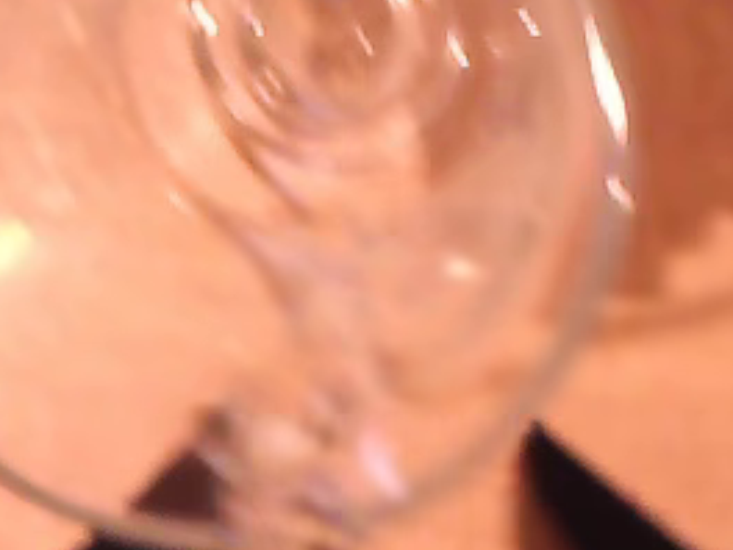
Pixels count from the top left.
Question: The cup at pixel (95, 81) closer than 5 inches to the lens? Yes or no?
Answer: no

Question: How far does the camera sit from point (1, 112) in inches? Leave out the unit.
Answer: 8.3

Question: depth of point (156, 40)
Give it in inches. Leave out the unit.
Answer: 8.0

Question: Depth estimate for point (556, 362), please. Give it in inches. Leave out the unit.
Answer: 8.5

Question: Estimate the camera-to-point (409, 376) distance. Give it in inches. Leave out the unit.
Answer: 8.6

